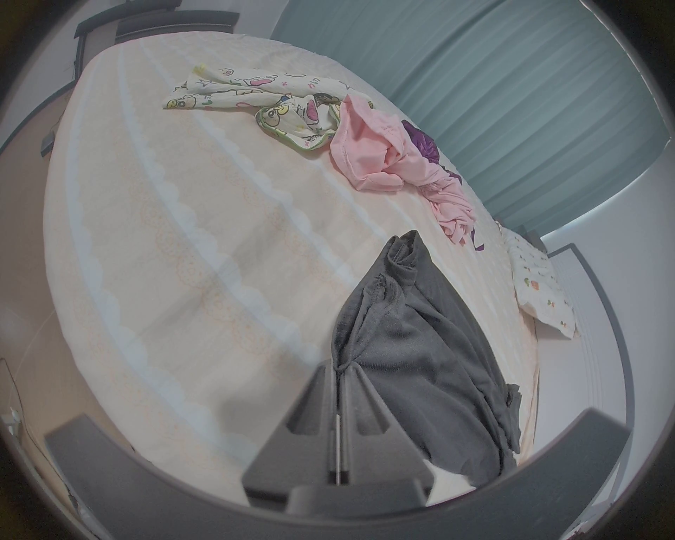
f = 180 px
Prompt: What's the depth of pixel [302, 247] in this frame? (in cm) Answer in a sentence.
Response: The camera is 15.3 centimeters from pixel [302, 247].

Prompt: i need the depth for pixel [426, 343]
(in cm) Answer in a sentence.
Response: I'd estimate 17.1 centimeters.

Prompt: What depth would a depth sensor at the camera report for pixel [361, 198]? (in cm) Tell me briefly.
Response: Somewhere near 22.1 centimeters.

Prompt: Is pixel [347, 168] nearer to the point the photo was taken from than pixel [432, 199]? (Y/N)
Response: Y

Prompt: Next: pixel [491, 164] or pixel [405, 163], which is closer to the camera? Answer in a sentence.
Response: Pretty sure it's pixel [405, 163].

